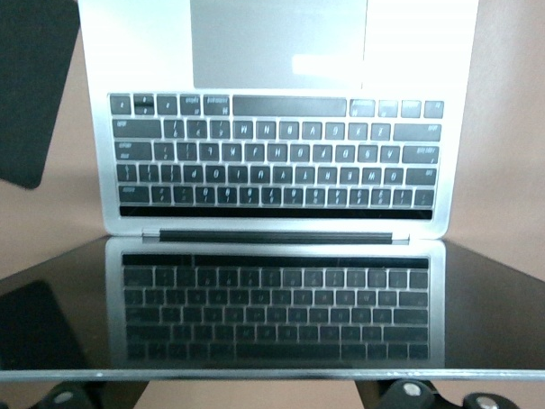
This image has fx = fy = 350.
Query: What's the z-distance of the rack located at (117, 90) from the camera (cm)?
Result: I don't see a rack.
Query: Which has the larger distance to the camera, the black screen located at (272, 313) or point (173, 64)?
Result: Point (173, 64) is farther.
